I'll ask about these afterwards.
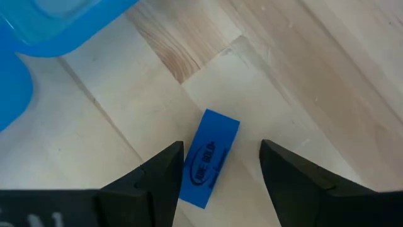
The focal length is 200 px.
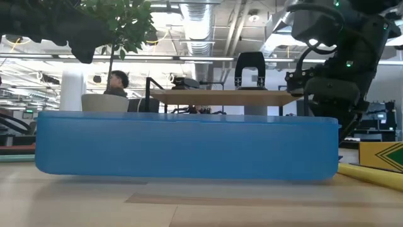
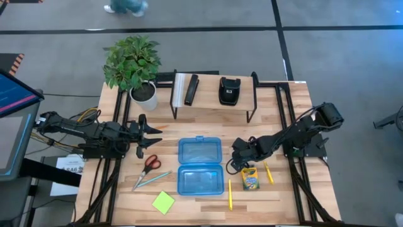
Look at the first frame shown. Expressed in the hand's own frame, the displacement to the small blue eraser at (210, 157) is 7 millimetres left, 3 millimetres down and 3 millimetres back.
